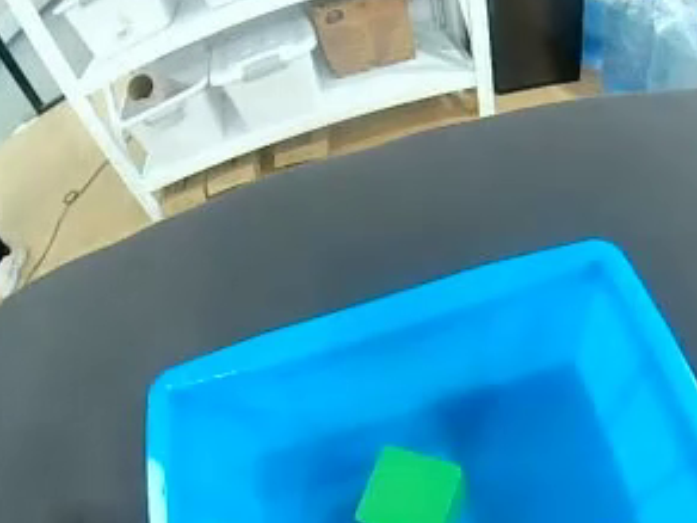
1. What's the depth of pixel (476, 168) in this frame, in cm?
29.8 centimeters
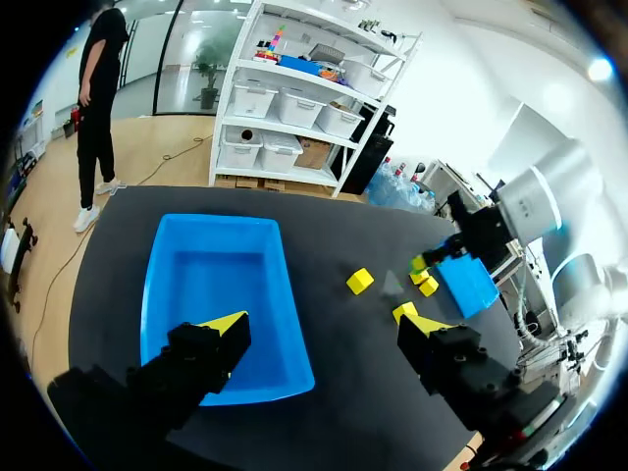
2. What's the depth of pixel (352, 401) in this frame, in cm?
22.1 centimeters
